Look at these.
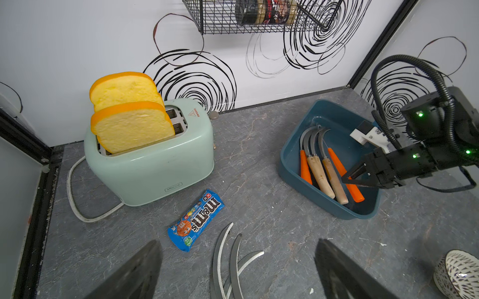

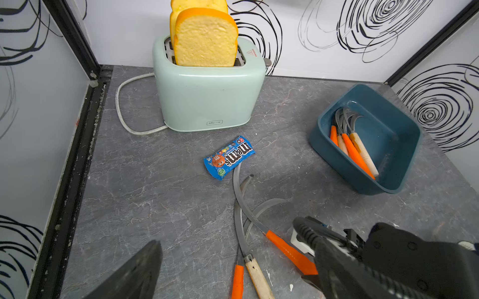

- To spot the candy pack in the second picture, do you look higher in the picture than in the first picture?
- Yes
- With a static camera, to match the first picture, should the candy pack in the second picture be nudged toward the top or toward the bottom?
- Toward the bottom
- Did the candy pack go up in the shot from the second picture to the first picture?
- No
